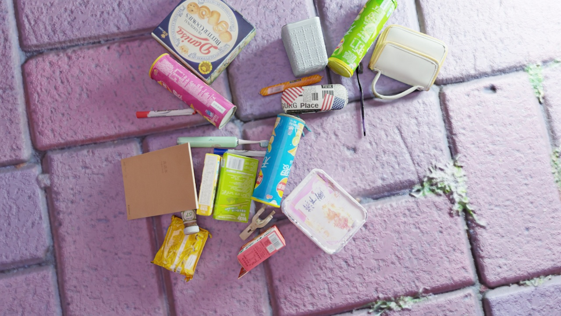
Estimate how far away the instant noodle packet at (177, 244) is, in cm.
95.2
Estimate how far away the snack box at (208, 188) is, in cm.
94.0
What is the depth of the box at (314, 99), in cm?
98.2
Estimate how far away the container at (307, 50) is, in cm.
96.4
